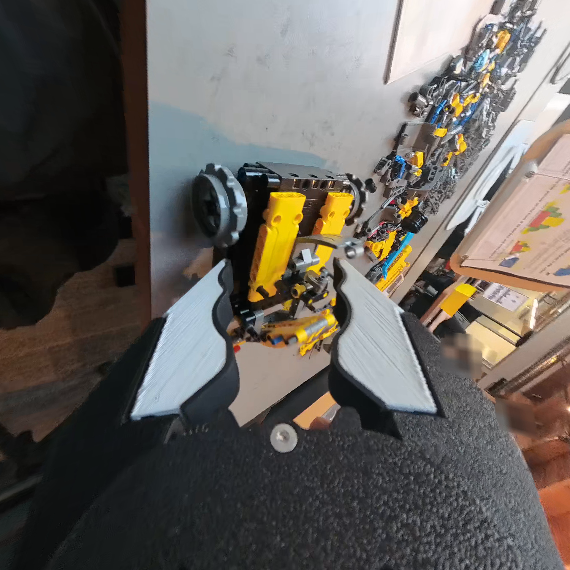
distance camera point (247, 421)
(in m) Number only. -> 0.474
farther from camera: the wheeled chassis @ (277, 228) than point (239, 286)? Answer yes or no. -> No.
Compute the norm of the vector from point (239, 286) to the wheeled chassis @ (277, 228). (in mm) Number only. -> 51
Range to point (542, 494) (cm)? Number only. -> 352.4
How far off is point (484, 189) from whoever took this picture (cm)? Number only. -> 54.1
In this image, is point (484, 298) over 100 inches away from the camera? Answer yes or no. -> Yes.
